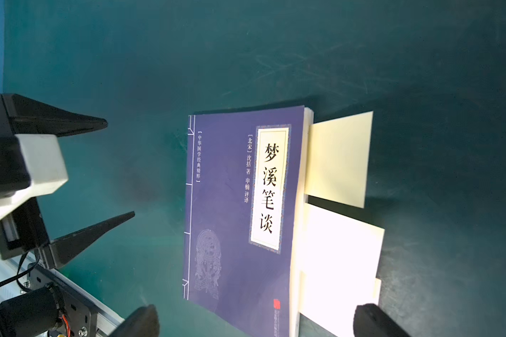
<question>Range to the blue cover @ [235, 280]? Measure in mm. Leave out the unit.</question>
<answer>236</answer>
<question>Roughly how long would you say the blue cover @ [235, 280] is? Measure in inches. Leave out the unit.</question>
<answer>7.7</answer>
